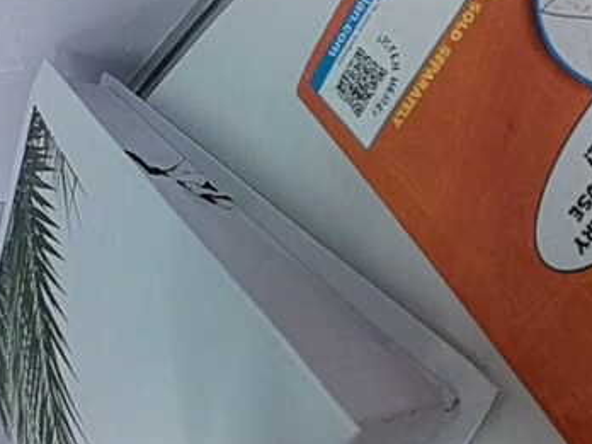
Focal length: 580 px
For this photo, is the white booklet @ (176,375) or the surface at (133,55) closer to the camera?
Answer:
The white booklet @ (176,375), I think.
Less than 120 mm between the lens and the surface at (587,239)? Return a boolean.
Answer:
true
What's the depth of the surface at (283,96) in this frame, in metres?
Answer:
Maybe 0.180 m.
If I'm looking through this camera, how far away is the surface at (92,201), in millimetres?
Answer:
Depth: 174 mm.
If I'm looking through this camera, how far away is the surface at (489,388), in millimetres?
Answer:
Roughly 102 mm from the viewpoint.
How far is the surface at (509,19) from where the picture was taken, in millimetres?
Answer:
About 93 mm.
